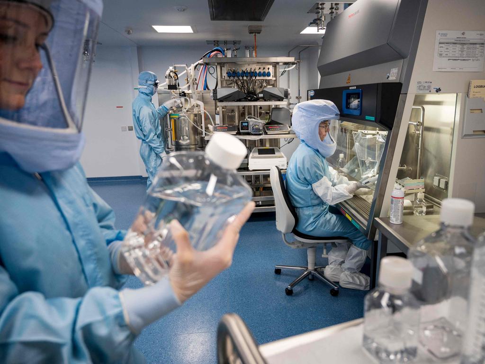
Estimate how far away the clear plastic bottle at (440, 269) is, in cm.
69.3
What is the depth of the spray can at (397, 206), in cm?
174.6
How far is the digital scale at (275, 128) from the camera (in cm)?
389.3
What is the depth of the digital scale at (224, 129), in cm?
395.9
